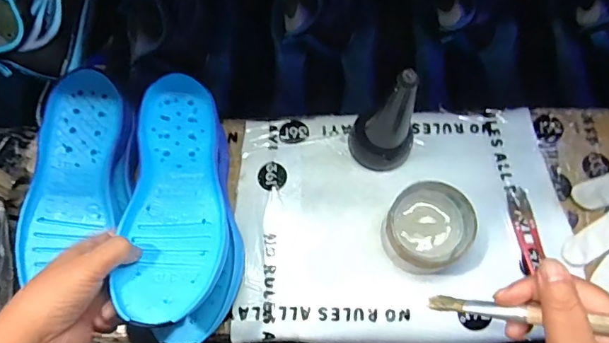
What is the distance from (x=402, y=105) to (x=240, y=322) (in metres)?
0.264

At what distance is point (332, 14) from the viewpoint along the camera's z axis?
0.617 metres

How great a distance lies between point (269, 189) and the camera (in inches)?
20.02

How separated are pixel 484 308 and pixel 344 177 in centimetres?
23.7

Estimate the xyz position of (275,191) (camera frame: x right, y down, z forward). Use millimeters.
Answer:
(-32, 22, 508)

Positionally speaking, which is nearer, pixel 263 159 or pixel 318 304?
pixel 318 304

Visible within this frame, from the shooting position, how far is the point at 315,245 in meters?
0.490

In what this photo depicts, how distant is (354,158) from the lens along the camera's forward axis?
20.45 inches

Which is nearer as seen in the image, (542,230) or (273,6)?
(542,230)

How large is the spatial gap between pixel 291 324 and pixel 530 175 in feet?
1.006

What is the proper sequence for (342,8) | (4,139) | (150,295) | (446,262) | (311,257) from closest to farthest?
(150,295), (446,262), (311,257), (4,139), (342,8)

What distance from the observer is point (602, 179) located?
0.516 m

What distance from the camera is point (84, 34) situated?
0.647 m

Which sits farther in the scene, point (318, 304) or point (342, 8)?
point (342, 8)

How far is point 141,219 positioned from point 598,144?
503mm

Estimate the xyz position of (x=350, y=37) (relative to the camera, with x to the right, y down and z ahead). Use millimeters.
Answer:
(62, -180, 633)

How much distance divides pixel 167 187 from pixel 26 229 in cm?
14.7

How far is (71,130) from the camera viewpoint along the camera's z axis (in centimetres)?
47.4

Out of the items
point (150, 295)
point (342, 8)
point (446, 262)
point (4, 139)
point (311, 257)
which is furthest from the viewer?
point (342, 8)

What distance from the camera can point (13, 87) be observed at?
61.4 cm

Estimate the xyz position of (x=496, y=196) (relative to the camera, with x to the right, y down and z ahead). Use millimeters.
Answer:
(209, 27, 507)

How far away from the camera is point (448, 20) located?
59.7 cm

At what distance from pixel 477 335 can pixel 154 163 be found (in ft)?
1.177
